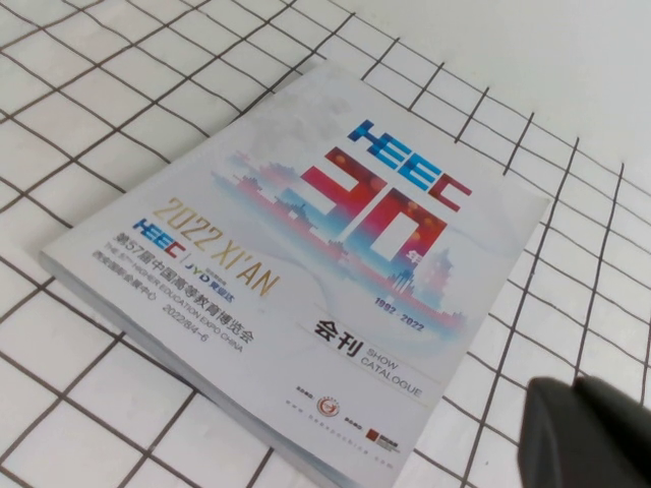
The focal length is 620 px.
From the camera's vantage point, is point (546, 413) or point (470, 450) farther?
point (470, 450)

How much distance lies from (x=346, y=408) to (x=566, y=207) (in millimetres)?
302

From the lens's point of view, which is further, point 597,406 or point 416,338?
point 416,338

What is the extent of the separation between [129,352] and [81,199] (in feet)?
0.344

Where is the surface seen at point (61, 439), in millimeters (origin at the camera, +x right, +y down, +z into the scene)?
(-122, 85, 290)

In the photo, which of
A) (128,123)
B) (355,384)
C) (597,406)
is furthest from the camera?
(128,123)

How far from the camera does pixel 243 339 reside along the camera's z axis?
0.333 m

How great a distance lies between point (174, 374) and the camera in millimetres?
324

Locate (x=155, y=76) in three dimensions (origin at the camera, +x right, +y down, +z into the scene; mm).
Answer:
(-123, -133, 455)

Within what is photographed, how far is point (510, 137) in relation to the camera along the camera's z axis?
55.9 cm

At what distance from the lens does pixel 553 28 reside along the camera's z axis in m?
0.540

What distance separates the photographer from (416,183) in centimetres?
45.8

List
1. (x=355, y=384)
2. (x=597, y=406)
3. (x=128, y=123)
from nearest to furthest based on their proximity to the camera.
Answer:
(x=597, y=406) → (x=355, y=384) → (x=128, y=123)

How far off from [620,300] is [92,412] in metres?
0.386

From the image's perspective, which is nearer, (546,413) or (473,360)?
(546,413)

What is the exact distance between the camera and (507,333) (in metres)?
0.418

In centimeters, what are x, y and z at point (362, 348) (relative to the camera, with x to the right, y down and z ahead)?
(2.2, 5.2, 35.3)

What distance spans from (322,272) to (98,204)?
141 mm

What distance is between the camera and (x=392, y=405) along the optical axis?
33.5 centimetres

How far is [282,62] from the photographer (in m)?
0.516

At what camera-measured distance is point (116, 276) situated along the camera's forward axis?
330 millimetres

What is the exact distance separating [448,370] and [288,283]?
0.107 meters

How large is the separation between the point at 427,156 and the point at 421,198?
50mm
